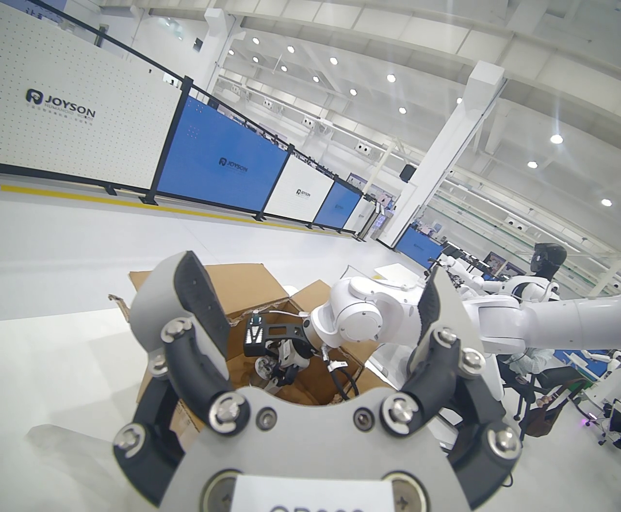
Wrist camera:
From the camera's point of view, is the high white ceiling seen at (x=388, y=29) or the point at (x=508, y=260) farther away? the point at (x=508, y=260)
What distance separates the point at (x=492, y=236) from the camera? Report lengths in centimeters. 824.2 centimeters
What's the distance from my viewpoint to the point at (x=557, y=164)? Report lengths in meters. 6.150 meters
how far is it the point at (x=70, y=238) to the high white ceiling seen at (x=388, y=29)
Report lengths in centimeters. 781.2 centimeters
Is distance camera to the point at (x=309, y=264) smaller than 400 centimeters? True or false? true
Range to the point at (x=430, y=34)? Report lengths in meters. 5.202 meters
